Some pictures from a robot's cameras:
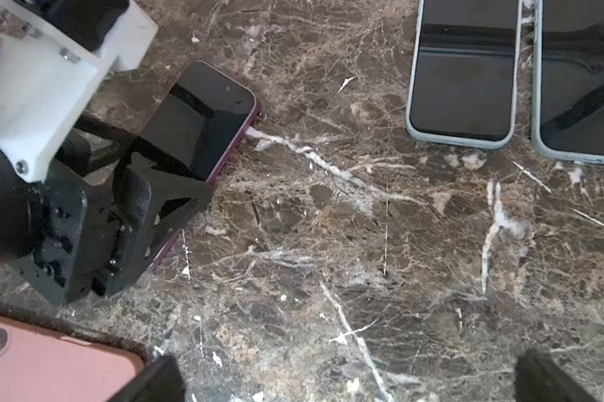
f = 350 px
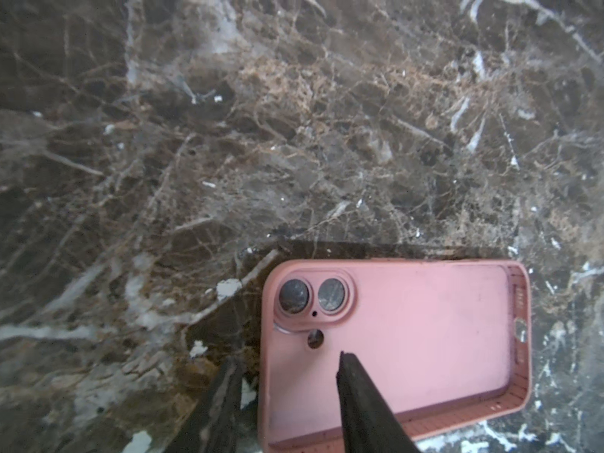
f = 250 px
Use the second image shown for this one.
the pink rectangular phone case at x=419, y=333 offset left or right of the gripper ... right 2.6 in
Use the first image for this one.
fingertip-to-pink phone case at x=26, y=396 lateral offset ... left 8.6 in
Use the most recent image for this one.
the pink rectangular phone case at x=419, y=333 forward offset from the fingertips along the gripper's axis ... 1.1 in
